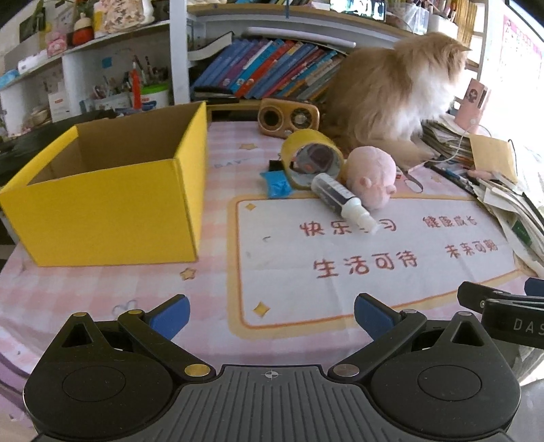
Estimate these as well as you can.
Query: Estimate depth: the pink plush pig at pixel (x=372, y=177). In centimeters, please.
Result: 31.1 cm
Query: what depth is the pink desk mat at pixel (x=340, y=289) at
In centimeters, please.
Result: 24.5 cm
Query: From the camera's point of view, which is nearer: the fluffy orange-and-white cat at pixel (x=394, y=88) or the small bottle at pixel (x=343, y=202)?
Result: the small bottle
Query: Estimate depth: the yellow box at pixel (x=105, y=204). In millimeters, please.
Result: 193 mm
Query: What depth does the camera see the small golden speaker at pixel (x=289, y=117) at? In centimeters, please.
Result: 49.3 cm
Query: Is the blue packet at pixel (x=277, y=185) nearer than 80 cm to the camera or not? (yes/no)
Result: yes
